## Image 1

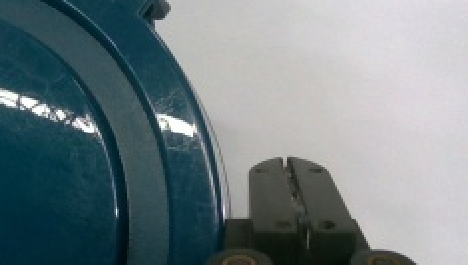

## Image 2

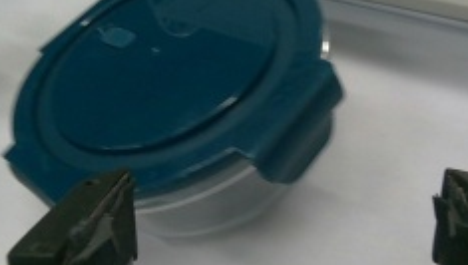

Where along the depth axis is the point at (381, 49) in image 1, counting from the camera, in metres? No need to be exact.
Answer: Depth: 0.18 meters.
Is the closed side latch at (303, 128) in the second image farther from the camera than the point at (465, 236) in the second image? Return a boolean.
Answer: true
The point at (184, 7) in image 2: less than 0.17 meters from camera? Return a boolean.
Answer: false
